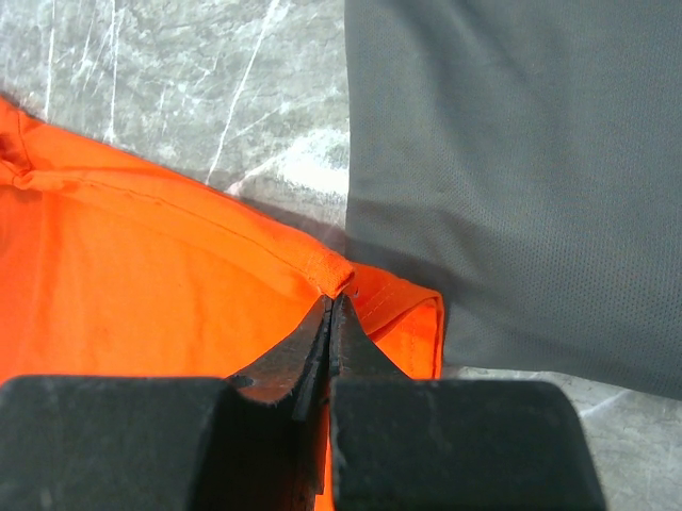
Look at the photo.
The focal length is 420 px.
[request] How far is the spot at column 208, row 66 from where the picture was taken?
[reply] roughly 11.5 inches
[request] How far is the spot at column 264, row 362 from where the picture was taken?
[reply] roughly 3.4 inches
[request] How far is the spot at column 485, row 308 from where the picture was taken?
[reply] roughly 7.1 inches
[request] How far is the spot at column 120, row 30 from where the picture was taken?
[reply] roughly 13.5 inches
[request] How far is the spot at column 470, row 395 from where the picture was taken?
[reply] roughly 1.3 inches
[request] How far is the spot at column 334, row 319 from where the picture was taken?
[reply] roughly 4.7 inches
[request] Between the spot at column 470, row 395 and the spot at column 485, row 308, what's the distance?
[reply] roughly 6.1 inches
